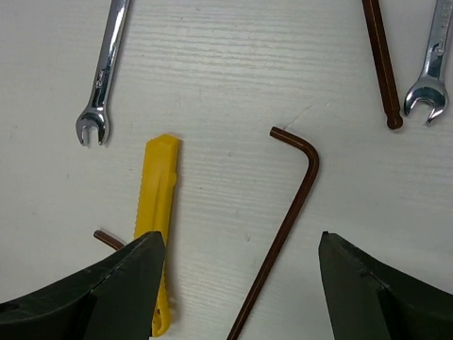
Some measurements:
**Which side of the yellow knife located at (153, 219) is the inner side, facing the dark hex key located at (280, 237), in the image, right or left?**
right

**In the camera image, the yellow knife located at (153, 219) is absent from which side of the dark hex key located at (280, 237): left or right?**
right

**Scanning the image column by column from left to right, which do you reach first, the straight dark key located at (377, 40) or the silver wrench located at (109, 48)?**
the silver wrench

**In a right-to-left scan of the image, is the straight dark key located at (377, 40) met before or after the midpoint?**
before

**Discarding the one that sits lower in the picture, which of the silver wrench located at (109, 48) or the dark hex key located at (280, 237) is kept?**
the silver wrench

